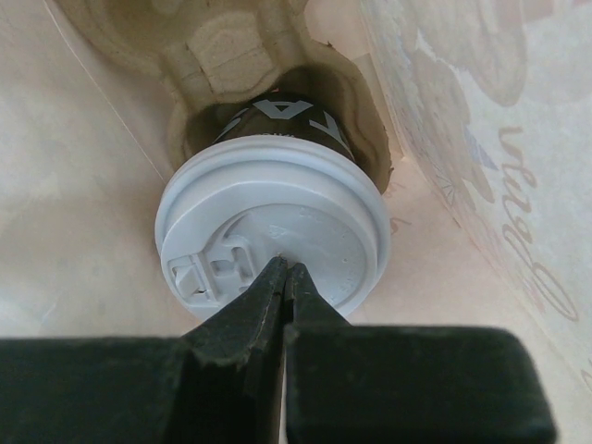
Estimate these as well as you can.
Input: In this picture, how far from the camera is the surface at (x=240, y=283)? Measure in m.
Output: 0.162 meters
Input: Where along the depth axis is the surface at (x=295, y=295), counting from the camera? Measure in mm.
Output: 103 millimeters
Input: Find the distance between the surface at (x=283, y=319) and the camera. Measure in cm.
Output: 9.8 centimeters
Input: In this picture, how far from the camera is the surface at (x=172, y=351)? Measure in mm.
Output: 36 millimeters
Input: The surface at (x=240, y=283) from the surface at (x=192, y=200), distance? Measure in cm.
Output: 4.0 centimeters
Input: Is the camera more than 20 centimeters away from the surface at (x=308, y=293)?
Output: No
